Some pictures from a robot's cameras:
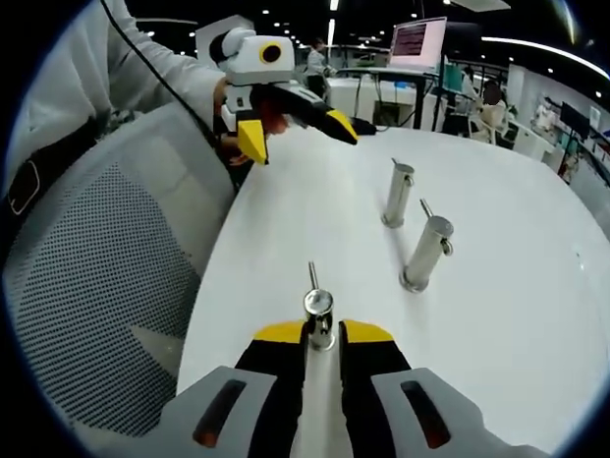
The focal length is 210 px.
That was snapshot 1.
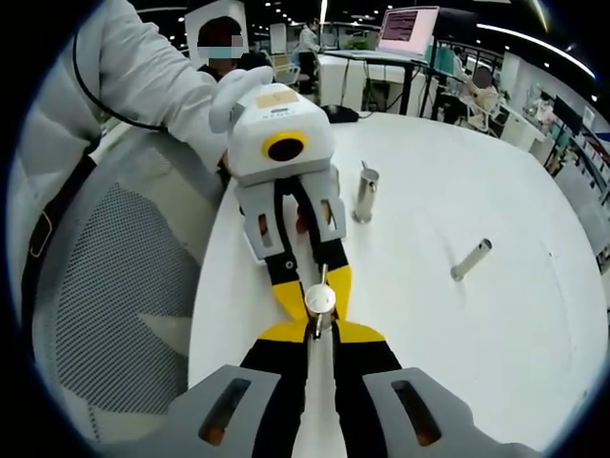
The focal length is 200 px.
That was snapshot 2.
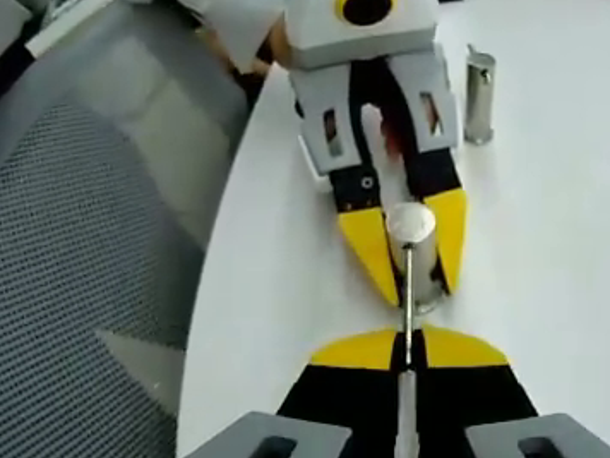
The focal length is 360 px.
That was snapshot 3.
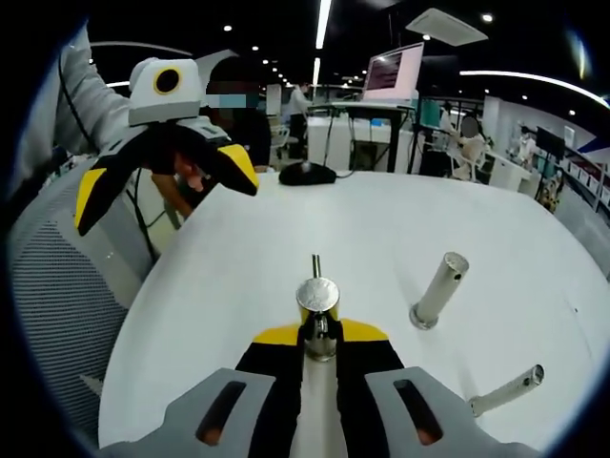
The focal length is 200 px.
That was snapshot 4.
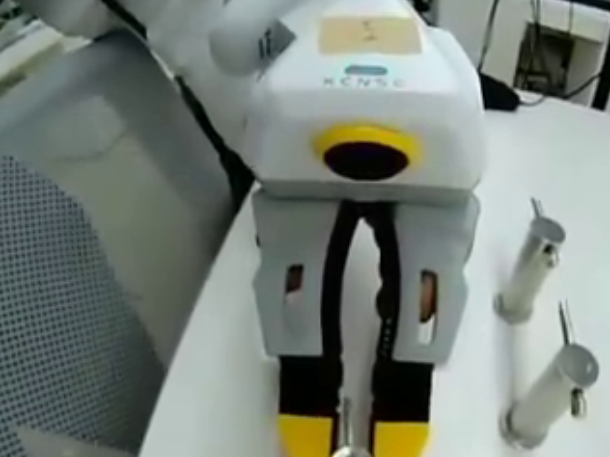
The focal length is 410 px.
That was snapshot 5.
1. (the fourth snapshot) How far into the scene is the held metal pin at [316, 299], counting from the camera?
Its depth is about 8.8 cm.
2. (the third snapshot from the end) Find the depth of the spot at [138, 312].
It's roughly 22.4 cm from the lens.
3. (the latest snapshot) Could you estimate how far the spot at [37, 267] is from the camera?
Approximately 19.0 cm.
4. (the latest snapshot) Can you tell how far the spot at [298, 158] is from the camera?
11.8 cm or so.
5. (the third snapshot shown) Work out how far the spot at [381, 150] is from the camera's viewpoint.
About 25.1 cm from the camera.
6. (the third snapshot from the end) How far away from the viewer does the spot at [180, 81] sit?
Depth: 28.9 cm.
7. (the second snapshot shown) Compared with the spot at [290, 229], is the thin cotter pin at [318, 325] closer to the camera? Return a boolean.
True
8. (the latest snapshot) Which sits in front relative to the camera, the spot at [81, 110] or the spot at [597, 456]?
The spot at [597, 456] is the nearer one.
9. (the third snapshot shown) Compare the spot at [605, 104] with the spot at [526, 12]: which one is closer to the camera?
The spot at [605, 104] is nearer the lens.
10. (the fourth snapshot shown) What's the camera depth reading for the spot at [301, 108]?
I'd say 271.8 cm.
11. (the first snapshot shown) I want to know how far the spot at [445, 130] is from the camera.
Its depth is about 164.9 cm.
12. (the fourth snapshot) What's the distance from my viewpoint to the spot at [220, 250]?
21.0 cm, roughly.
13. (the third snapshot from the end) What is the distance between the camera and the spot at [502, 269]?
17.3 cm.
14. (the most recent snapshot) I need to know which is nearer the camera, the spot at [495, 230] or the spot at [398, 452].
Going with the spot at [398, 452].
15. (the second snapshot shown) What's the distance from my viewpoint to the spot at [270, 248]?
About 14.8 cm.
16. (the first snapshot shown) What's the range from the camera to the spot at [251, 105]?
Roughly 18.3 cm.
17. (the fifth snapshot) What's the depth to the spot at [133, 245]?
Its depth is about 25.1 cm.
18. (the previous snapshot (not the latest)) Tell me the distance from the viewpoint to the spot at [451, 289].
About 10.6 cm.
